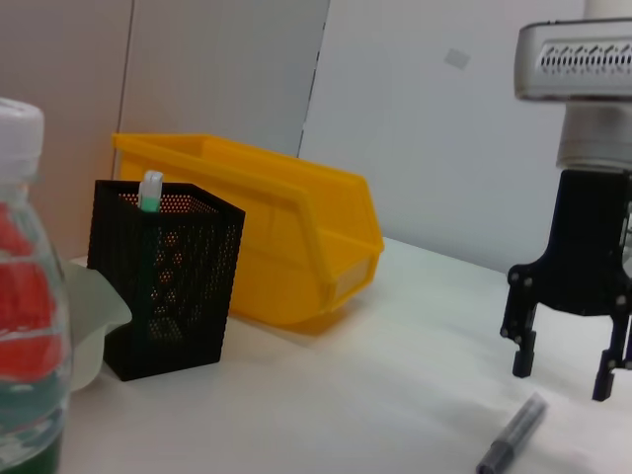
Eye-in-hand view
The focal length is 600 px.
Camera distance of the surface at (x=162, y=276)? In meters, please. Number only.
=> 0.362
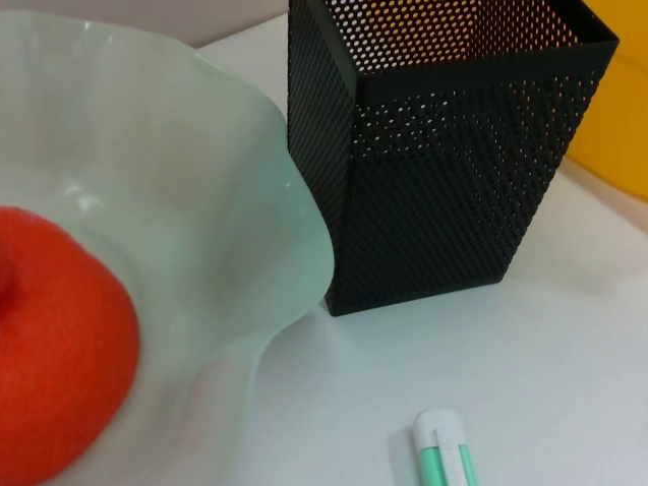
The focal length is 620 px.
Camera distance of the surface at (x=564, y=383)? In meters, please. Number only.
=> 0.221
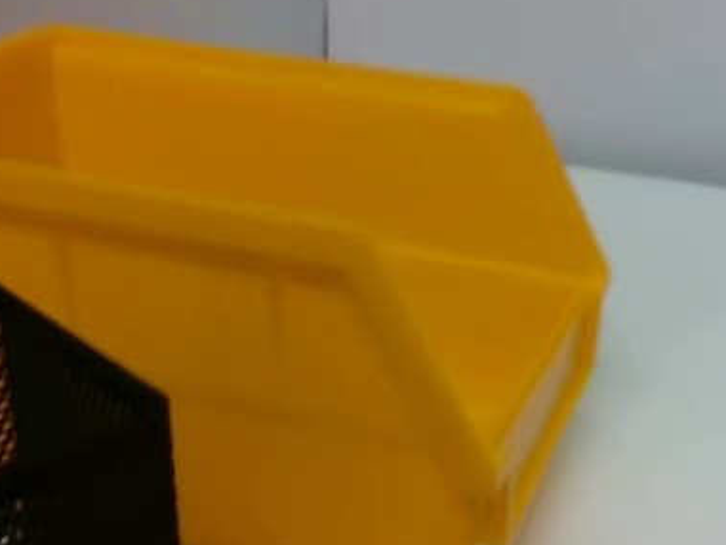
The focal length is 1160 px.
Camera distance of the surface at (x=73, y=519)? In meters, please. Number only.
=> 0.204
